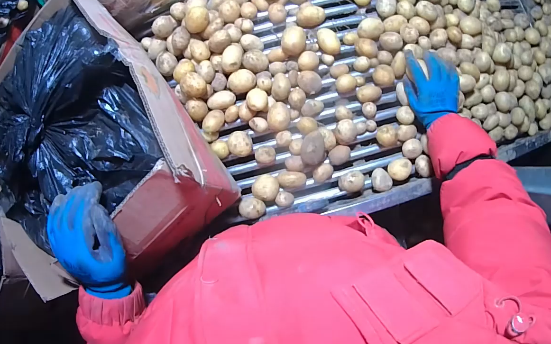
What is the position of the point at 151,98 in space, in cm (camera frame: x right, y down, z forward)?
(-13.9, -7.9, 29.8)

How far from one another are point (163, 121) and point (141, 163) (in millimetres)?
58

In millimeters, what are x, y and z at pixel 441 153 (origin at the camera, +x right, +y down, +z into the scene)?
(256, -24, 400)

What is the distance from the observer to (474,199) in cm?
31.1

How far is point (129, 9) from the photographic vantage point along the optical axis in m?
0.464

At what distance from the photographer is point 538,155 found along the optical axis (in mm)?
464

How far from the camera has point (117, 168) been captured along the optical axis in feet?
1.052

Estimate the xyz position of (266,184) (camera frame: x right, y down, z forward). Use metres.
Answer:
(-0.017, 0.023, 0.535)

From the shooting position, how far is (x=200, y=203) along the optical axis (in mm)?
364

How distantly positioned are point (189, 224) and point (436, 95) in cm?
45.9

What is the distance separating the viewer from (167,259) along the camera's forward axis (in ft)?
1.347

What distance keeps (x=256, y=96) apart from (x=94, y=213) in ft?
1.171

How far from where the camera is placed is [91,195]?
279 mm

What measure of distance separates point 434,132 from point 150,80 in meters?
0.446

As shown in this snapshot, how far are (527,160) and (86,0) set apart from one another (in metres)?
0.926

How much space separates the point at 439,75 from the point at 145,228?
1.709ft

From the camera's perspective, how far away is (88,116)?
32.9 cm

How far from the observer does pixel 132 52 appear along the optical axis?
0.325 m
